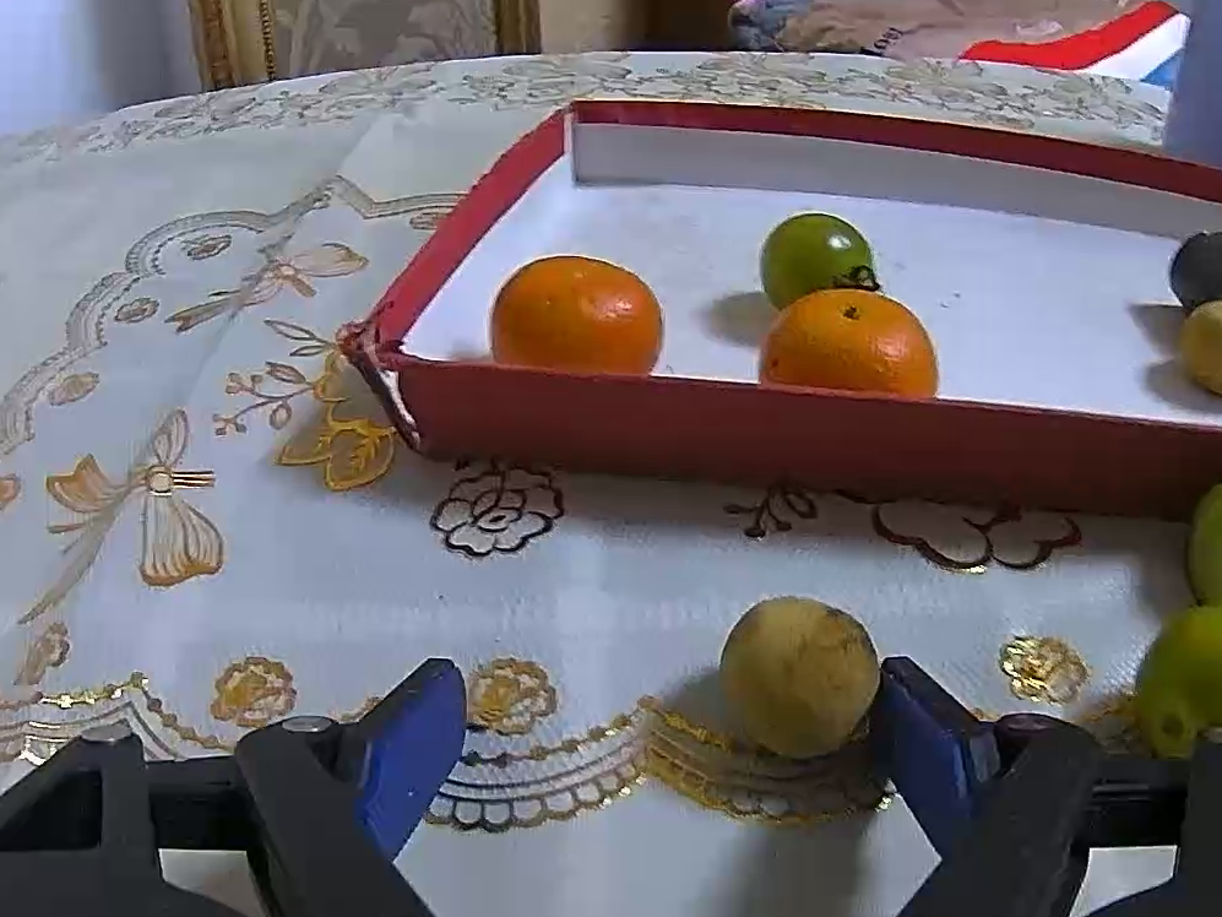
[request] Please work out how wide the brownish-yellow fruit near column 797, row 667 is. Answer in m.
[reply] 0.025
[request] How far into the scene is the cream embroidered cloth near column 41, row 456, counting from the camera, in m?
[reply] 0.224
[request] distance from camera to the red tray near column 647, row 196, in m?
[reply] 0.353
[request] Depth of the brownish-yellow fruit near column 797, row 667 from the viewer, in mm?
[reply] 137
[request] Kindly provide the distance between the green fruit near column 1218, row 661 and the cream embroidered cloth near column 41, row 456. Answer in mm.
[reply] 297
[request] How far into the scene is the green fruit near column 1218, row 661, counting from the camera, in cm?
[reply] 13.9
